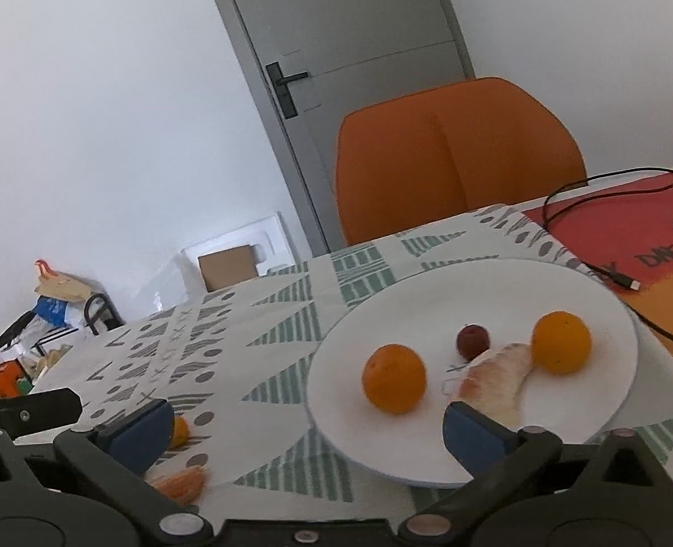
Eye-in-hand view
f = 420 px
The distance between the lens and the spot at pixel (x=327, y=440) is 8 inches.
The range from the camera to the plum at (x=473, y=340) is 11 inches.
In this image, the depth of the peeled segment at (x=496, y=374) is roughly 9 inches.
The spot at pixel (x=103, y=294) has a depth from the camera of 72 inches.
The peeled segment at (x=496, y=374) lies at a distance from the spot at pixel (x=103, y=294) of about 79 inches.
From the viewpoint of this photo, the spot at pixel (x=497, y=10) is 44 inches away.
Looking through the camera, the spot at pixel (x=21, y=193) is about 63 inches away.
